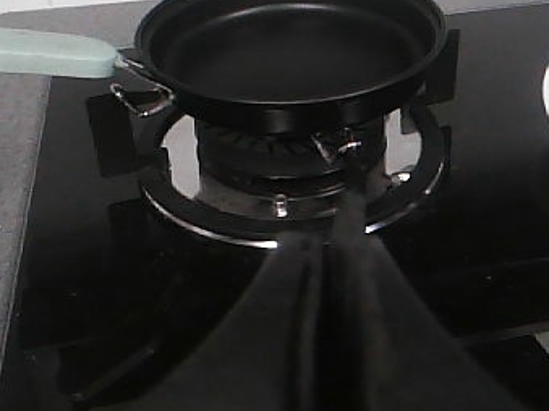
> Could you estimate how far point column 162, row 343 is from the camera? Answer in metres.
0.363 m
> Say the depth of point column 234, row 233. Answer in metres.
0.405 m
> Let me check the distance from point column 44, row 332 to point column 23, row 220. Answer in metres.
0.091 m
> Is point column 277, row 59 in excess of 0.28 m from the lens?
yes
